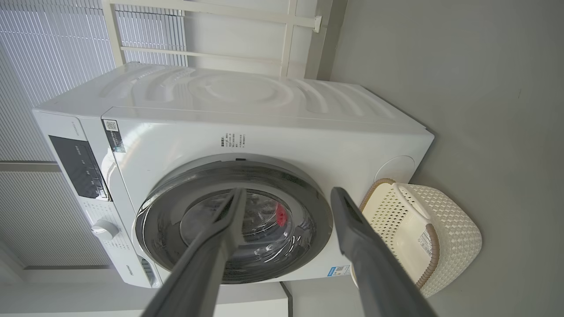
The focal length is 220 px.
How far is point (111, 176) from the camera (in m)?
0.446
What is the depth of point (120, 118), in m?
0.380
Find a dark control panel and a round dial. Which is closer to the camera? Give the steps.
Dark control panel: pixel (79, 167), depth ~ 42.5 cm
Round dial: pixel (104, 229), depth ~ 52.1 cm
Depths: 42.5 < 52.1
Closer to the camera: dark control panel
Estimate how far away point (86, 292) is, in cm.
174.2
